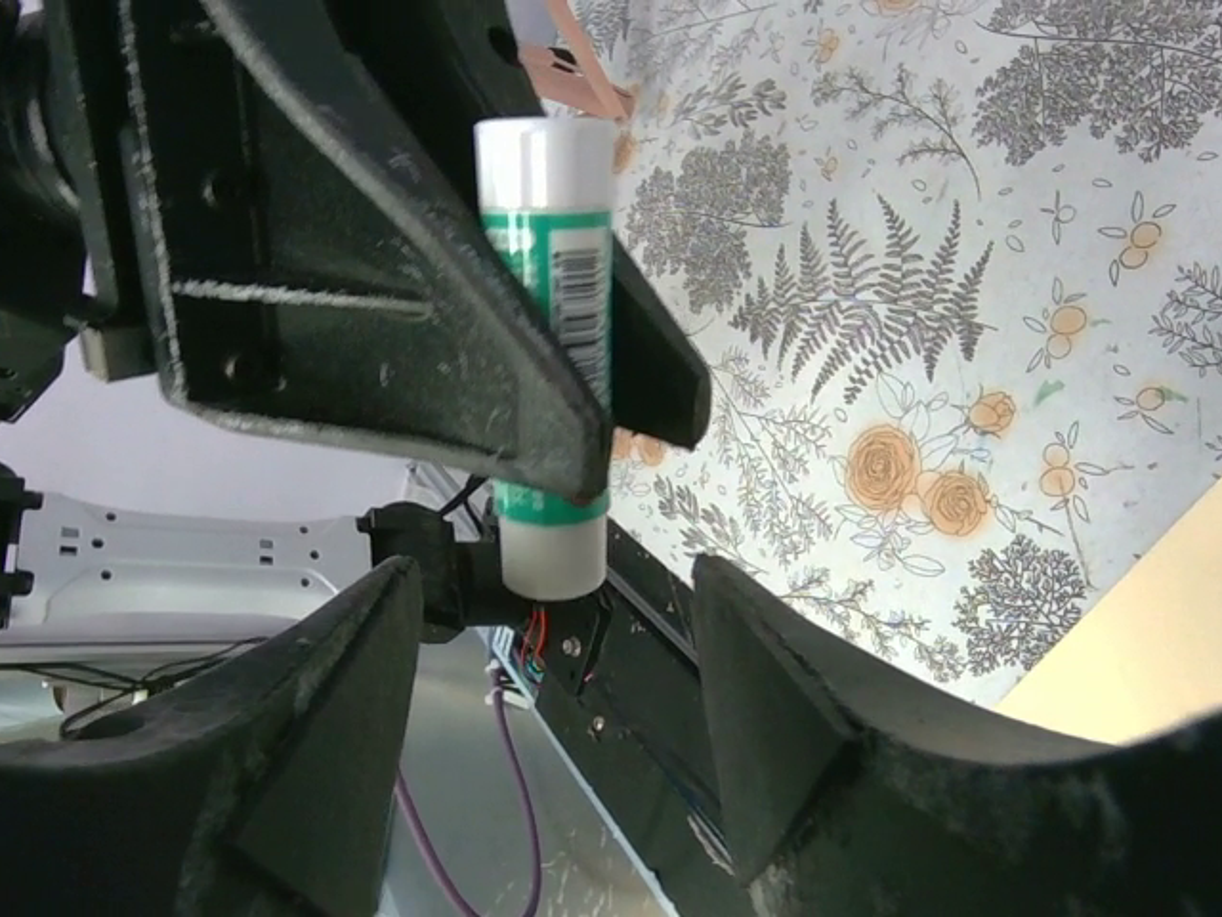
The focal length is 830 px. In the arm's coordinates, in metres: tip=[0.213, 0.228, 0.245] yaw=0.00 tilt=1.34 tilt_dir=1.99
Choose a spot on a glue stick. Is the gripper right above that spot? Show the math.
Glue stick: pixel (543, 153)
Going straight down, the gripper lands at: (1193, 600)
Error right in the image ≈ 0.043 m (measured parallel to the ground, though from here the point appears left of the landing spot)
Error up in the image ≈ 0.051 m
Image right, in the arm's axes = (cos(yaw), sin(yaw)) = (cos(0.00), sin(0.00)) = (1.000, 0.000)
Image up, in the arm's axes = (-sin(yaw), cos(yaw)) = (0.000, 1.000)
Move = error right × image right + error up × image up = 0.043 × (1.000, 0.000) + 0.051 × (0.000, 1.000) = (0.043, 0.051) m
Target = tip + move = (0.213, 0.228) + (0.043, 0.051) = (0.256, 0.279) m
Distance to move = √(0.043² + 0.051²) = 0.067 m
Lined up (within 0.02 m)? 0.067 ≥ 0.02, so no
